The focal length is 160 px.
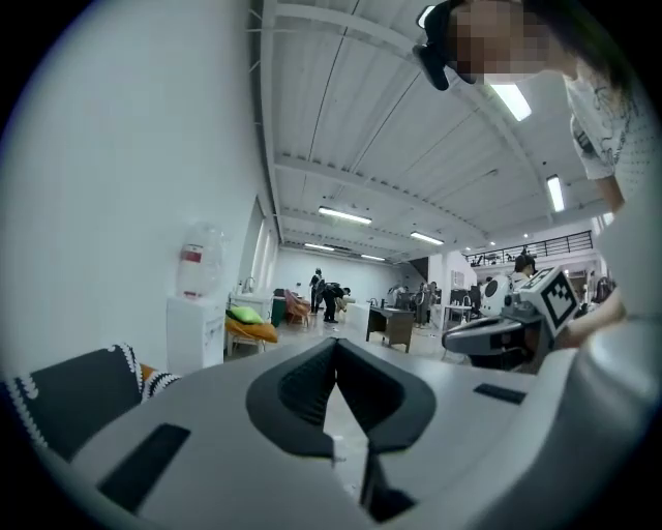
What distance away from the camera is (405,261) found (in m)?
5.14

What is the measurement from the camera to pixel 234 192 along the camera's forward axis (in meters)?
1.43

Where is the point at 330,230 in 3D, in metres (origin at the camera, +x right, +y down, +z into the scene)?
(-0.108, -0.996, 4.726)

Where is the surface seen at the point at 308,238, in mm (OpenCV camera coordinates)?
(-806, -773, 4914)

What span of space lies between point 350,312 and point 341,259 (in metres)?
1.69

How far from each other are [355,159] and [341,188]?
788mm

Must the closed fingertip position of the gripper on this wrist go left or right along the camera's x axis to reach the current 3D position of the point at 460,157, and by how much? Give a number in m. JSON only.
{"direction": "right", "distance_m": 1.724}

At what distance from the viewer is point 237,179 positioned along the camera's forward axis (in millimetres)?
1410

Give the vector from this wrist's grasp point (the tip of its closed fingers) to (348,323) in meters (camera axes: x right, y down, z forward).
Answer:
(0.409, 1.751, 4.337)

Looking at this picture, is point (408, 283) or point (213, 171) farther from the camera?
point (408, 283)

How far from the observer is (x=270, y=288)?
4556 millimetres

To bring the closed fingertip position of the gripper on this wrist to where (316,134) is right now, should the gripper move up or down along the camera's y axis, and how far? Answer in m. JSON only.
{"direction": "up", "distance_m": 1.706}

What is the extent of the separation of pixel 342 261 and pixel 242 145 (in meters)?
4.17

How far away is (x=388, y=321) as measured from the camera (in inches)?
102.39

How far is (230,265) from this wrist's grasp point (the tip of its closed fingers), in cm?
198.2

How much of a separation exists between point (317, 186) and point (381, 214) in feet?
5.62

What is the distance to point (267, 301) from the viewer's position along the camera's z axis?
74.46 inches

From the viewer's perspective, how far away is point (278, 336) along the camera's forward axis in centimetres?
264.8

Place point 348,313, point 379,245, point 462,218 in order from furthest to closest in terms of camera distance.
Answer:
point 379,245
point 348,313
point 462,218

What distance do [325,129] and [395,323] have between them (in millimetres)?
3024

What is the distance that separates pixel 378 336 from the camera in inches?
128.93

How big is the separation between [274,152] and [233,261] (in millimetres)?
1699

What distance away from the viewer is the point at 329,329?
3654mm

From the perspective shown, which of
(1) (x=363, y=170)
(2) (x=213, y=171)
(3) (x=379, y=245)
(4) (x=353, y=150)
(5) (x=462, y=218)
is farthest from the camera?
(3) (x=379, y=245)

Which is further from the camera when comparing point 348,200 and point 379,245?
point 379,245

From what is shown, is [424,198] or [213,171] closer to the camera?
[213,171]

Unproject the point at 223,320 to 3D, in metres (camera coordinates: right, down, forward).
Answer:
(-0.788, 0.414, 0.948)
